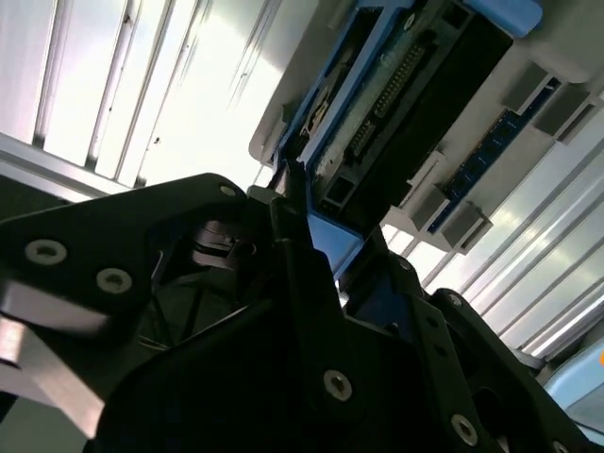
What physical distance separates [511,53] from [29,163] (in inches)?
14.56

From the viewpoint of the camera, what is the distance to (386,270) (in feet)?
0.389

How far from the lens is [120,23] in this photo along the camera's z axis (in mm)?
247

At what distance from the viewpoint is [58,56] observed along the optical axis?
0.844 ft

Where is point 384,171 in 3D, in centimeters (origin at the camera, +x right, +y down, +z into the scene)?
(2.6, -1.6, 11.4)

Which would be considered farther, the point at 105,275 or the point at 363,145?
the point at 363,145

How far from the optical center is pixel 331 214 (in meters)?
0.121

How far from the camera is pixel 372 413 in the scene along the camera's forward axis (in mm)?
69

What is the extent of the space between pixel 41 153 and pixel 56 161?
11mm

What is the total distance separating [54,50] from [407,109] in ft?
0.865

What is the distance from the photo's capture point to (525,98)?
0.251 m

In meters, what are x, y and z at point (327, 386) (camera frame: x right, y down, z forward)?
(0.004, 0.027, 0.062)

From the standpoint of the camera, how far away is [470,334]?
107mm

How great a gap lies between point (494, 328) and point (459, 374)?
37.7cm

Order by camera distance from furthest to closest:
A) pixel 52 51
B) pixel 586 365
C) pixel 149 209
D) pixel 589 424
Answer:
pixel 589 424 > pixel 586 365 > pixel 52 51 > pixel 149 209

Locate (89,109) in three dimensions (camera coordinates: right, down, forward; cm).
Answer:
(-15.6, -8.6, 27.5)

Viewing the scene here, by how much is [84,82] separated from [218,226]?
234 mm

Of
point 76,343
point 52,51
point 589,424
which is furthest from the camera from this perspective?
point 589,424

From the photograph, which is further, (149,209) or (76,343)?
(149,209)

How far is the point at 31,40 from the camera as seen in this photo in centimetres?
25.0

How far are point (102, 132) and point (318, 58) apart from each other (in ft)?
0.567

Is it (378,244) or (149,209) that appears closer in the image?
(149,209)

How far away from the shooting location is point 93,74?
26.3 cm
